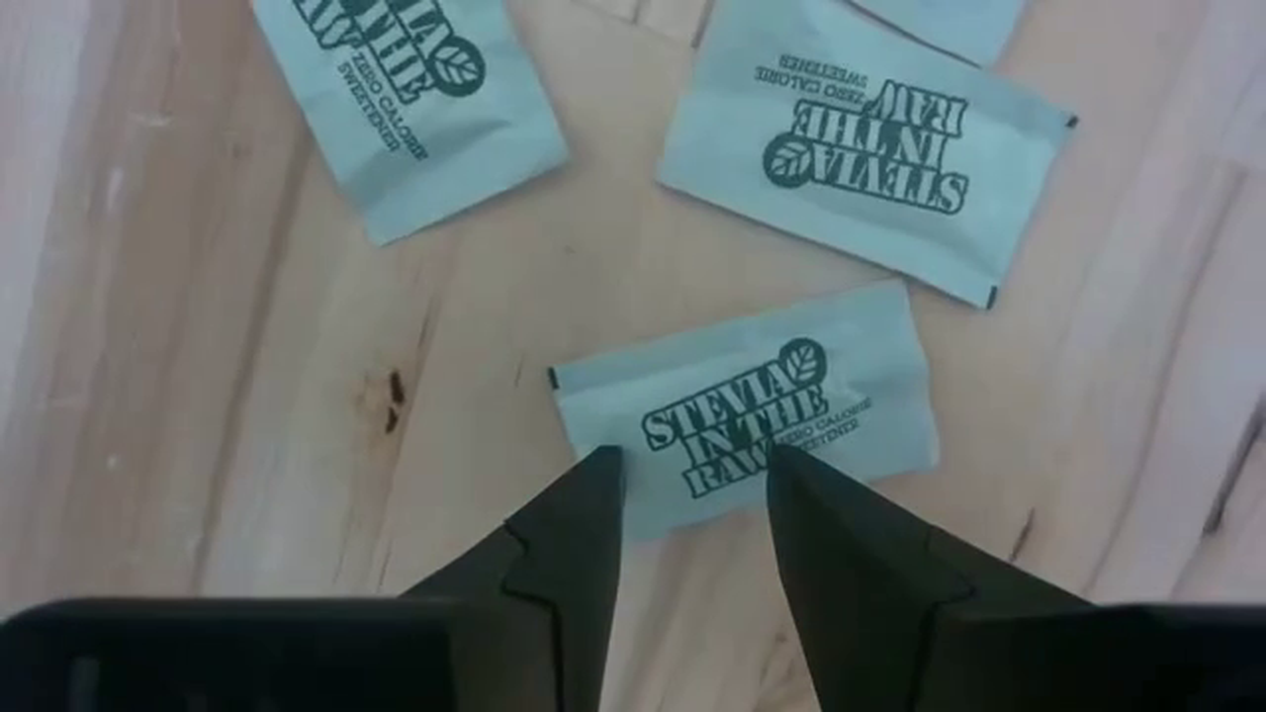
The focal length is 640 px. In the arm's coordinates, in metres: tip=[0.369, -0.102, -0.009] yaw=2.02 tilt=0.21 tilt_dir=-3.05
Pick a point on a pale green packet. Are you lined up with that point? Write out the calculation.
Pale green packet: at (410, 76)
Going straight down, the gripper lands at: (693, 462)
Error right in the image ≈ -0.045 m
Error up in the image ≈ 0.063 m
Image right, in the arm's axes = (cos(yaw), sin(yaw)) = (cos(2.02), sin(2.02)) = (-0.434, 0.901)
Image up, in the arm's axes = (-sin(yaw), cos(yaw)) = (-0.901, -0.434)
Move = error right × image right + error up × image up = -0.045 × (-0.434, 0.901) + 0.063 × (-0.901, -0.434) = (-0.037, -0.068) m
Goal = tip + move = (0.369, -0.102) + (-0.037, -0.068) = (0.332, -0.170) m
Distance to move = √((-0.037)² + (-0.068)²) = 0.077 m
Lined up (within 0.02 m)? 0.077 ≥ 0.02, so no
